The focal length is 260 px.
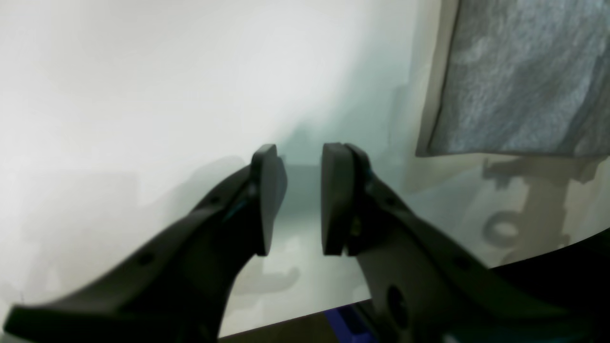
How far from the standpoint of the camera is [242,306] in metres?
0.195

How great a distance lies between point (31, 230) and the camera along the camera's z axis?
0.138 m

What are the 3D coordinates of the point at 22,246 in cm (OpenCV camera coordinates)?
(-15.8, 4.0, 13.9)

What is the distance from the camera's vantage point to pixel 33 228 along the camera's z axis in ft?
0.453

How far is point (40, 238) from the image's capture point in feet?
0.461

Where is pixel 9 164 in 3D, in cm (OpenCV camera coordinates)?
(-15.2, -0.5, 12.7)

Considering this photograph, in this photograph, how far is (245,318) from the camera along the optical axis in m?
0.199

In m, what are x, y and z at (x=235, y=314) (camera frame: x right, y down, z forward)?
(-0.057, 0.106, 0.195)

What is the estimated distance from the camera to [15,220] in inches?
5.32

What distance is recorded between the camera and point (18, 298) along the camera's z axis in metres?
0.145

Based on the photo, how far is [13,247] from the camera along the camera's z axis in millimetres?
138

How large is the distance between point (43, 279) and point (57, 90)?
0.109 metres

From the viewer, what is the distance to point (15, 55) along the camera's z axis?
0.382 feet
